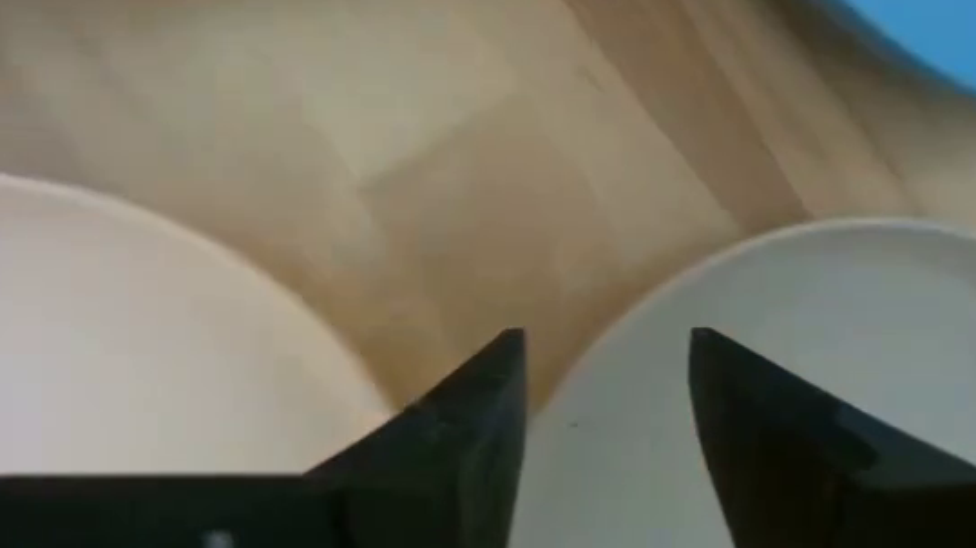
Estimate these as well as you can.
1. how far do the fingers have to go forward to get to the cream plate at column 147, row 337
0.5in
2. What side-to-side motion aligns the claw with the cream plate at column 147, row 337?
left 3.8in
